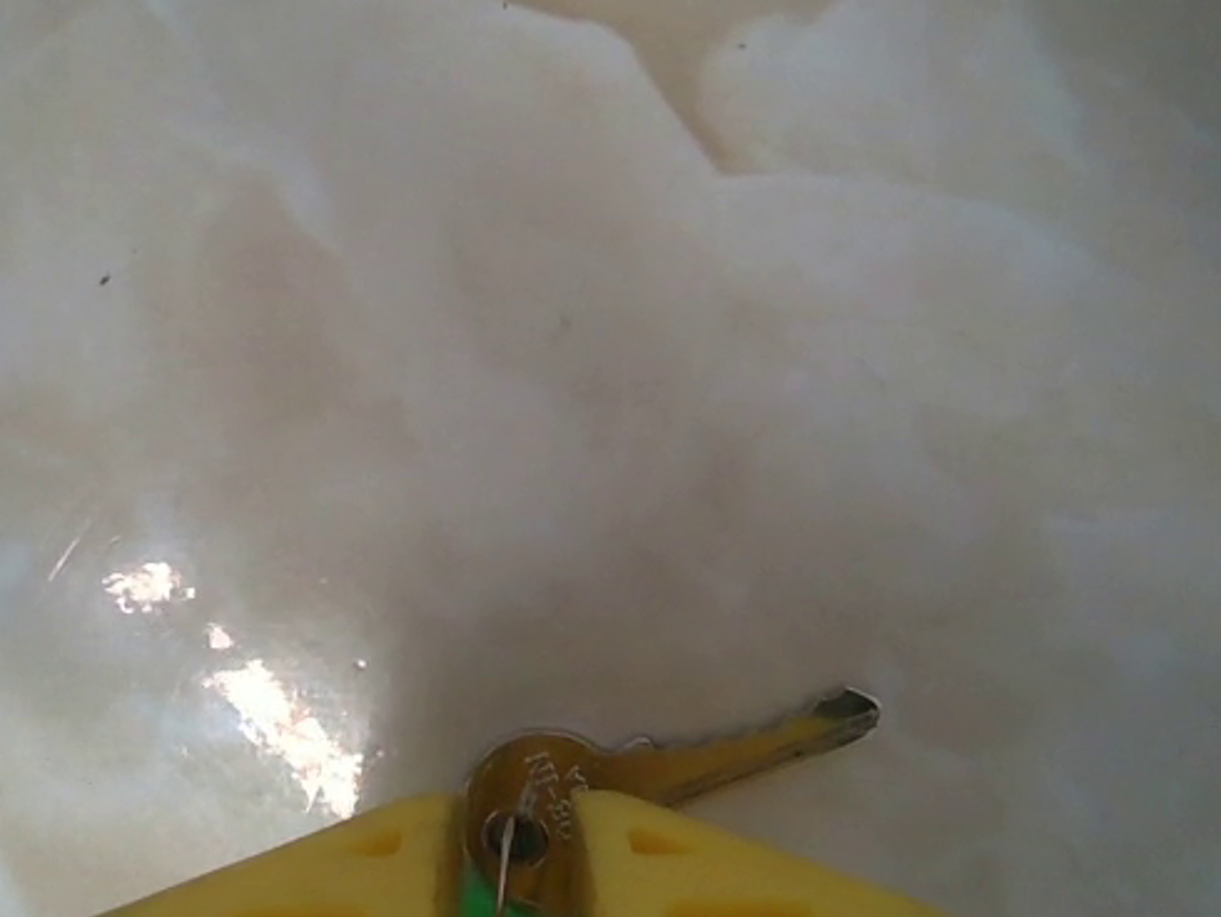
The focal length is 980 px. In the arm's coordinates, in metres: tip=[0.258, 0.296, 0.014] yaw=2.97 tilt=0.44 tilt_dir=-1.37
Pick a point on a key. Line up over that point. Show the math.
Key: at (529, 776)
Spot straight below the gripper: (519, 835)
Gap right in the picture ≈ 0.000 m
Gap up in the picture ≈ 0.005 m
Picture right, in the arm's axes = (cos(yaw), sin(yaw)) = (cos(2.97), sin(2.97)) = (-0.985, 0.171)
Picture up, in the arm's axes = (-sin(yaw), cos(yaw)) = (-0.171, -0.985)
Move = gap right × picture right + gap up × picture up = 0.000 × (-0.985, 0.171) + 0.005 × (-0.171, -0.985) = (-0.001, -0.005) m
Goal = tip + move = (0.258, 0.296) + (-0.001, -0.005) = (0.257, 0.291) m
Length of the move = √((-0.001)² + (-0.005)²) = 0.005 m
Lined up before moving (within 0.02 m)? 0.005 < 0.02, so yes
